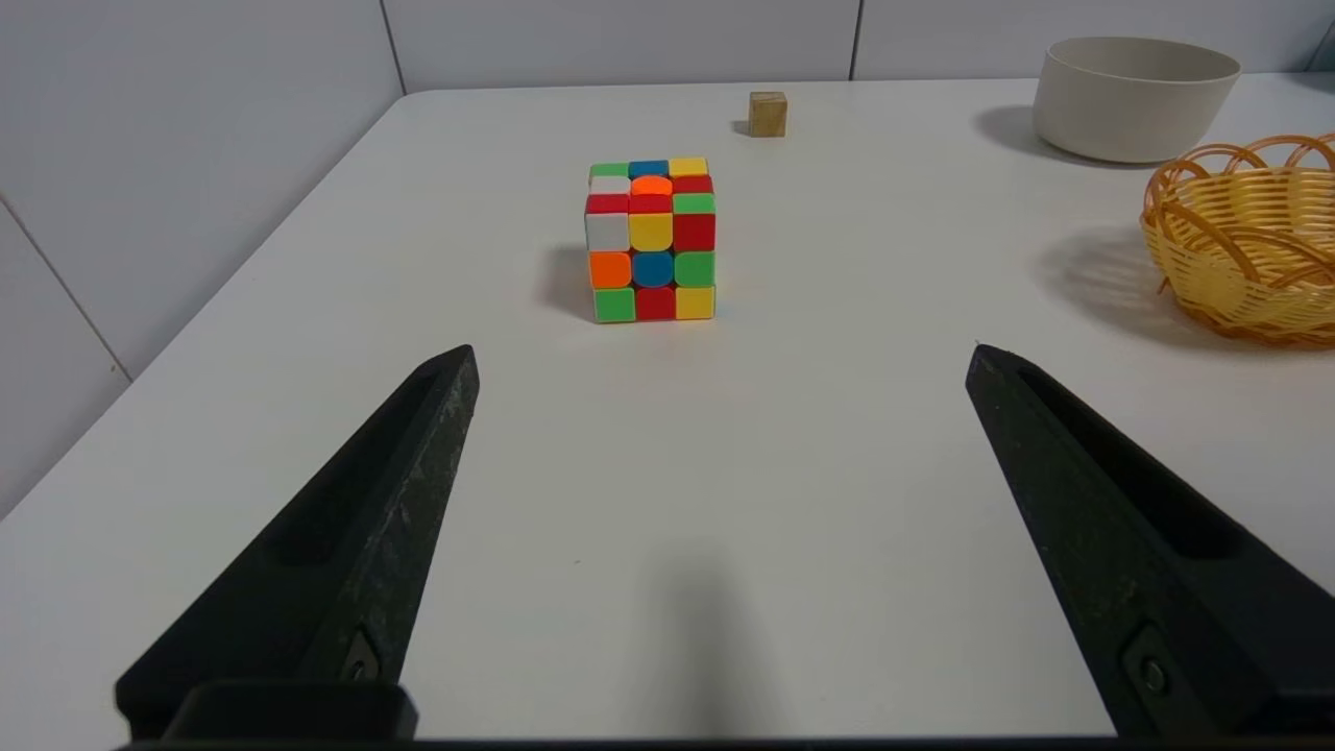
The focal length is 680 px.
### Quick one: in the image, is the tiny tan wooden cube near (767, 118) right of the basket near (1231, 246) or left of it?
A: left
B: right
A

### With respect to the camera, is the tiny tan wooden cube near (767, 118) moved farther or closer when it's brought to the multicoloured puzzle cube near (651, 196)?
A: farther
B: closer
B

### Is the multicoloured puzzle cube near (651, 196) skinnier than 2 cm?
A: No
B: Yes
A

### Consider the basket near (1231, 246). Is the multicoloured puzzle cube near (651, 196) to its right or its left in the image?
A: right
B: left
B

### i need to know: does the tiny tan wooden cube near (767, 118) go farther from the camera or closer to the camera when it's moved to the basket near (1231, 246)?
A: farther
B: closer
B

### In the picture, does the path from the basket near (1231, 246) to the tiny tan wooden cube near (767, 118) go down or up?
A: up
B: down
A

